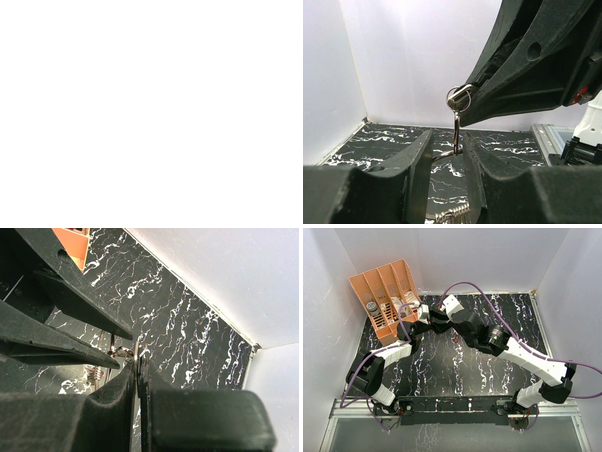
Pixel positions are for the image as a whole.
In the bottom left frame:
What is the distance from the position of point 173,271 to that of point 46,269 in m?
0.606

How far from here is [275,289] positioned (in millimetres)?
583

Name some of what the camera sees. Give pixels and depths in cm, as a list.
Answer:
- orange organizer [77, 240]: 44.1 cm

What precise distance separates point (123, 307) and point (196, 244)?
1.013ft

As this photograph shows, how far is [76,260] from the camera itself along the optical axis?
1.630 feet

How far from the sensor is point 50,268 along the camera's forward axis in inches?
4.42

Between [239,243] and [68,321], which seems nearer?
[68,321]

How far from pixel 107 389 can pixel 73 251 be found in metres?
0.503

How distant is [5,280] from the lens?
0.368 ft

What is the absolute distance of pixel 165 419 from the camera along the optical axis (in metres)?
0.036

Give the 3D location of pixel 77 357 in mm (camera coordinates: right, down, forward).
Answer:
(-58, 13, 146)

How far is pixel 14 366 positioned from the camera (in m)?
0.383

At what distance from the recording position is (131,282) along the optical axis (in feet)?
1.864

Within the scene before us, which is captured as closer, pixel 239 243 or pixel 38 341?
pixel 38 341

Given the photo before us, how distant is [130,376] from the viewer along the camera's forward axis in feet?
0.362

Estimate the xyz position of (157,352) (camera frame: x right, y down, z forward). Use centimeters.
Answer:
(2.2, 3.3, 55.2)

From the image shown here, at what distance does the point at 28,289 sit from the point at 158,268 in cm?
56.1

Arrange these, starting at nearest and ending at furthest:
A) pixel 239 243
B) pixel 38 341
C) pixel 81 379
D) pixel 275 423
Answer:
pixel 38 341 < pixel 81 379 < pixel 239 243 < pixel 275 423
